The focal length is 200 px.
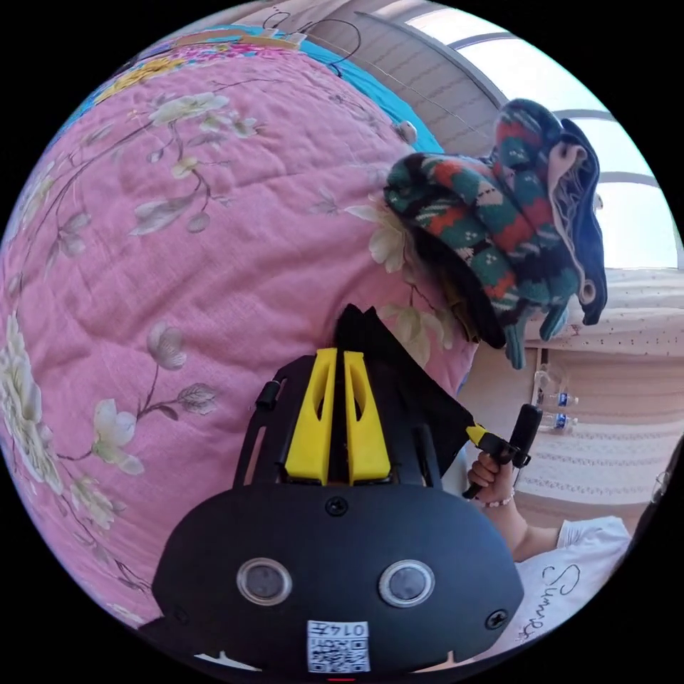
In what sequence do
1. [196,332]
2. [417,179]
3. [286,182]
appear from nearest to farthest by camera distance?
[196,332]
[286,182]
[417,179]

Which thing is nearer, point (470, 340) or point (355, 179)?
point (355, 179)

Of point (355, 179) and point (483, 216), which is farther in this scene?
point (355, 179)

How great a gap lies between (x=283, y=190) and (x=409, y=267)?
0.193 meters

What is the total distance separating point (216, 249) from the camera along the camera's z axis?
0.136m

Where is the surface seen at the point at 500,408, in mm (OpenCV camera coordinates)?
(1017, 384, 1050)

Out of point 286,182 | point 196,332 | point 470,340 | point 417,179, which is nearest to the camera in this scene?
point 196,332

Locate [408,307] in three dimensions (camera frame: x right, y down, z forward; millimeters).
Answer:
(87, -58, 264)

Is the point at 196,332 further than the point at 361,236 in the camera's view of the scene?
No

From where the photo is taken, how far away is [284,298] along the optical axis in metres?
0.168

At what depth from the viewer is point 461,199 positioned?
18.6 cm

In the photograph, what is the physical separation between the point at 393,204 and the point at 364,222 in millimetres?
73

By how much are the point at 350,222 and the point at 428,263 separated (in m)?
0.155

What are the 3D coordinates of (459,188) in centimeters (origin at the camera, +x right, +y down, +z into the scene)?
(13.8, -19.4, 17.1)

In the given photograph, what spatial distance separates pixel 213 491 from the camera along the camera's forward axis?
12.6 cm

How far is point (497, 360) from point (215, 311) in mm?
1702

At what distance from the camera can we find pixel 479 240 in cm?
19.7

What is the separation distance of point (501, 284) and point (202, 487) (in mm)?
380

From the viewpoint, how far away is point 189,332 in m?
0.126

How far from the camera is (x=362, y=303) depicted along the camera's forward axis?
0.716 ft

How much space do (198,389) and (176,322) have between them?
5.4cm

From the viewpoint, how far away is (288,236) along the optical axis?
0.168 metres

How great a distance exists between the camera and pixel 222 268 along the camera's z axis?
0.139 metres
